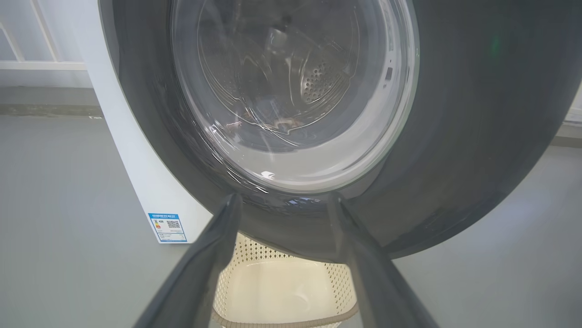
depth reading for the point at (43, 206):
638 millimetres
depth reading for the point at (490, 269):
604 millimetres
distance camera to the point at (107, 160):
830 millimetres
